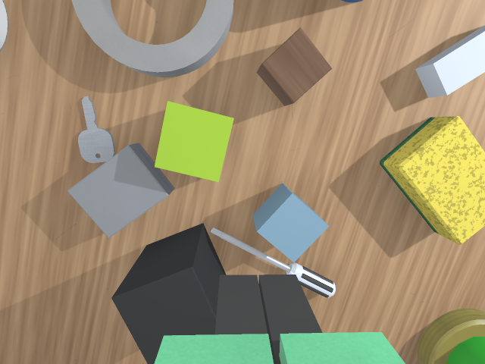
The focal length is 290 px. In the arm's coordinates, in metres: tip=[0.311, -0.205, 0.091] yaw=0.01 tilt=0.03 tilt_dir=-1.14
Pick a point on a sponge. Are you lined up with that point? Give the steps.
Sponge: pixel (442, 176)
Going straight down, the gripper lands at: (239, 196)
Offset right in the picture ≈ 0.159 m
Offset up in the picture ≈ 0.024 m
Picture right, in the arm's axes = (cos(yaw), sin(yaw)) = (cos(0.01), sin(0.01)) = (1.000, 0.010)
Picture up, in the arm's axes = (-sin(yaw), cos(yaw)) = (-0.010, 1.000)
Move = offset right * picture right + offset up * picture up = 0.159 * (1.000, 0.010) + 0.024 * (-0.010, 1.000) = (0.159, 0.026) m
Goal = tip + move = (0.311, -0.205) + (0.159, 0.026) = (0.470, -0.179) m
Distance to move = sqrt(0.159^2 + 0.026^2) = 0.161 m
Lined up (within 0.02 m)? 0.161 >= 0.02, so no
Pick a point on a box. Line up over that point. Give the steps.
Box: pixel (171, 290)
Going straight down, the gripper lands at: (239, 196)
Offset right in the picture ≈ -0.045 m
Offset up in the picture ≈ -0.041 m
Picture right, in the arm's axes = (cos(yaw), sin(yaw)) = (cos(0.01), sin(0.01)) = (1.000, 0.010)
Picture up, in the arm's axes = (-sin(yaw), cos(yaw)) = (-0.010, 1.000)
Move = offset right * picture right + offset up * picture up = -0.045 * (1.000, 0.010) + (-0.041) * (-0.010, 1.000) = (-0.045, -0.041) m
Goal = tip + move = (0.311, -0.205) + (-0.045, -0.041) = (0.266, -0.246) m
Distance to move = sqrt((-0.045)^2 + (-0.041)^2) = 0.061 m
Lined up before the move (within 0.02 m)? 0.061 >= 0.02, so no
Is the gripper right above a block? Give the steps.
Block: pixel (288, 223)
Going straight down, the gripper lands at: (239, 196)
Offset right in the picture ≈ 0.036 m
Offset up in the picture ≈ -0.011 m
Picture right, in the arm's axes = (cos(yaw), sin(yaw)) = (cos(0.01), sin(0.01)) = (1.000, 0.010)
Picture up, in the arm's axes = (-sin(yaw), cos(yaw)) = (-0.010, 1.000)
Move = offset right * picture right + offset up * picture up = 0.036 * (1.000, 0.010) + (-0.011) * (-0.010, 1.000) = (0.036, -0.011) m
Goal = tip + move = (0.311, -0.205) + (0.036, -0.011) = (0.347, -0.216) m
Distance to move = sqrt(0.036^2 + (-0.011)^2) = 0.038 m
Lined up (within 0.02 m)? 0.038 >= 0.02, so no
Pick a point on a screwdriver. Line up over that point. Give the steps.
Screwdriver: pixel (300, 271)
Going straight down, the gripper lands at: (239, 196)
Offset right in the picture ≈ 0.055 m
Offset up in the picture ≈ -0.066 m
Picture right, in the arm's axes = (cos(yaw), sin(yaw)) = (cos(0.01), sin(0.01)) = (1.000, 0.010)
Picture up, in the arm's axes = (-sin(yaw), cos(yaw)) = (-0.010, 1.000)
Move = offset right * picture right + offset up * picture up = 0.055 * (1.000, 0.010) + (-0.066) * (-0.010, 1.000) = (0.056, -0.065) m
Goal = tip + move = (0.311, -0.205) + (0.056, -0.065) = (0.367, -0.270) m
Distance to move = sqrt(0.056^2 + (-0.065)^2) = 0.086 m
Lined up before the move (within 0.02 m)? 0.086 >= 0.02, so no
